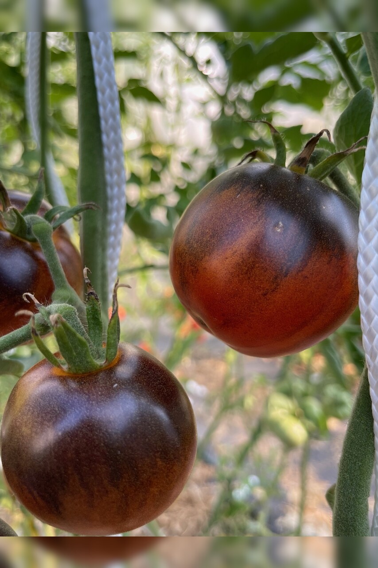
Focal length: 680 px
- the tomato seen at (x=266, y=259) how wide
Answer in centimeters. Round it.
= 6
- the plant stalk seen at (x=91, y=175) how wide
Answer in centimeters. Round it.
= 1
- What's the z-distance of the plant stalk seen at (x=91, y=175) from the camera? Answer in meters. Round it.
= 0.26
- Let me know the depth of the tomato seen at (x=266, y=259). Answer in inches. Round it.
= 8
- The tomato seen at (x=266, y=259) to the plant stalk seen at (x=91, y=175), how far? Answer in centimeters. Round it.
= 8
